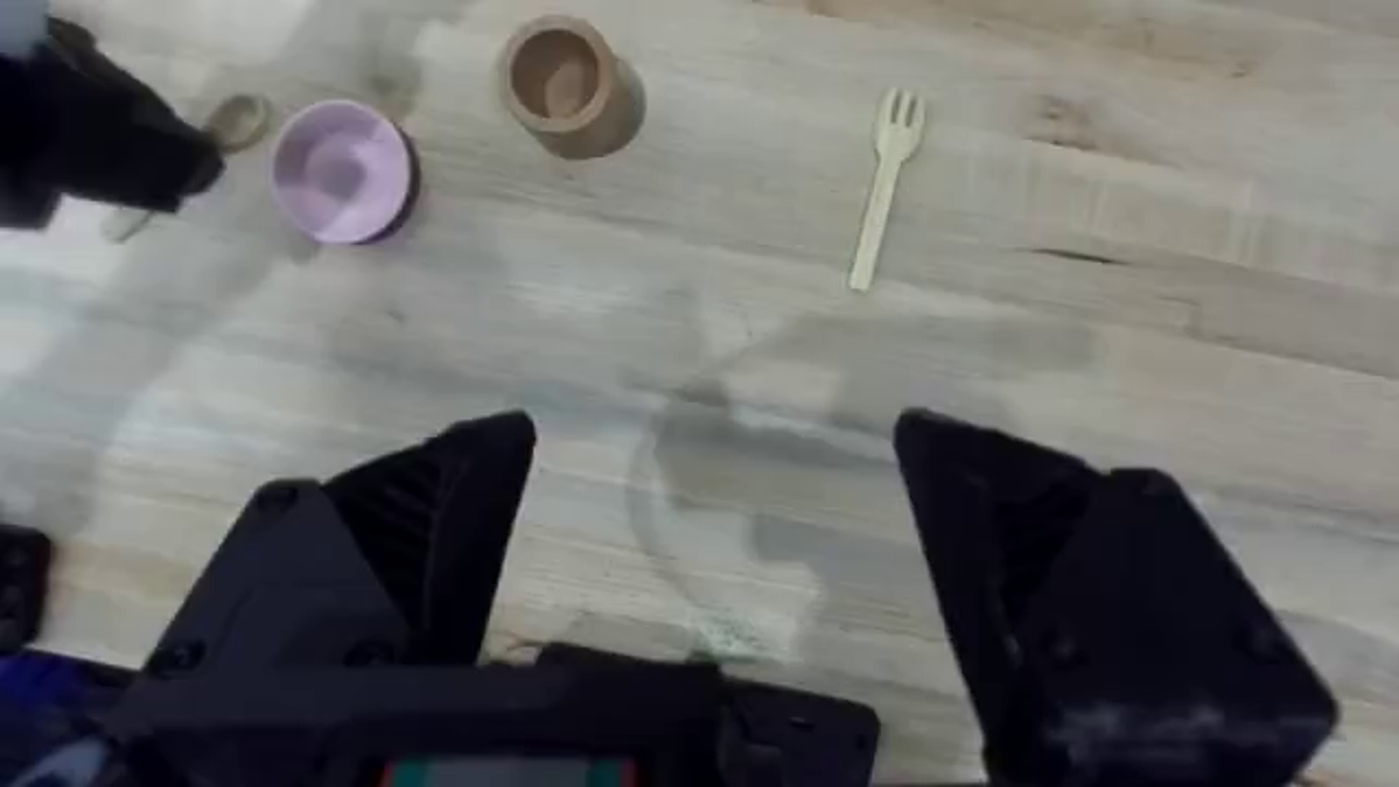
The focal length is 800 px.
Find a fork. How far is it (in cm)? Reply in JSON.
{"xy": [882, 186], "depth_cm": 44.4}
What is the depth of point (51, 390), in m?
0.47
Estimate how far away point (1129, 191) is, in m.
0.45
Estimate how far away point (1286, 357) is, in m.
0.45
